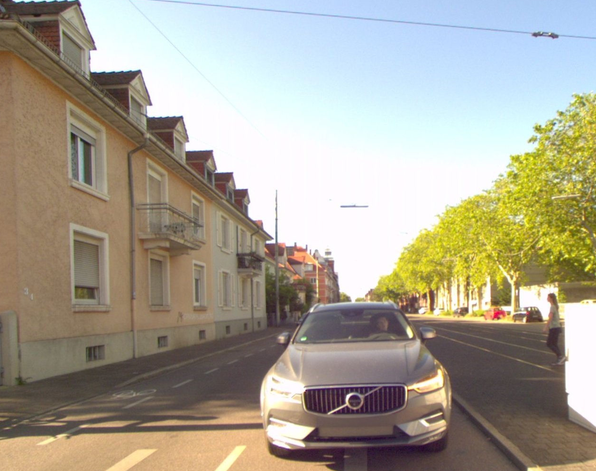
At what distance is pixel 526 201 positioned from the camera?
1062 inches

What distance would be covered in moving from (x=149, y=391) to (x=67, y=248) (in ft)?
14.5

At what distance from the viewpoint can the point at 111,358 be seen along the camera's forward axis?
13037 mm

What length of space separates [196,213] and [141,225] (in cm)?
618

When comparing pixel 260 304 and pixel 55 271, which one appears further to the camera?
pixel 260 304

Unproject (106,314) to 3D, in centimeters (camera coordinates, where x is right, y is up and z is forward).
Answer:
(-544, -237, 1306)

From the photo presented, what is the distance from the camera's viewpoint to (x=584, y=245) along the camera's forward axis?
32.2 meters

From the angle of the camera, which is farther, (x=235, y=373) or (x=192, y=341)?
(x=192, y=341)

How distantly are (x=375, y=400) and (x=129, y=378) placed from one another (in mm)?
9299

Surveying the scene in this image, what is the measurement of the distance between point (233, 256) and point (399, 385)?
77.0 ft

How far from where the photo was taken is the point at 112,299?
13.6 metres

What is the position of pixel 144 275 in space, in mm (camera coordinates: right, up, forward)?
(-5200, -1500, 15719)

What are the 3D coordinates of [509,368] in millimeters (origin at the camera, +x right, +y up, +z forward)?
(5140, -3167, 9551)

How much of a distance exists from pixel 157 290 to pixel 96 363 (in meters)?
4.64

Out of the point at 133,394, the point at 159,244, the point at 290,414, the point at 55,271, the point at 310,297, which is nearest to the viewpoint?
the point at 290,414

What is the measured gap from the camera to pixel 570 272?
6322cm

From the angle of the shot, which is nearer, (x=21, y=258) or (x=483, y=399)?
(x=483, y=399)

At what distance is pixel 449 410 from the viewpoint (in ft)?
12.7

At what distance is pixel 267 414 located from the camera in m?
3.85

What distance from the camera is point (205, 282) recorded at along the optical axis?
2159cm

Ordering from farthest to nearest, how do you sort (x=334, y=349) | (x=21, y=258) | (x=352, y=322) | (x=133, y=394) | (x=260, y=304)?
(x=260, y=304) > (x=21, y=258) > (x=133, y=394) > (x=334, y=349) > (x=352, y=322)

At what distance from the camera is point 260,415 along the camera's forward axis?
151 inches

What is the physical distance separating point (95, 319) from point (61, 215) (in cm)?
290
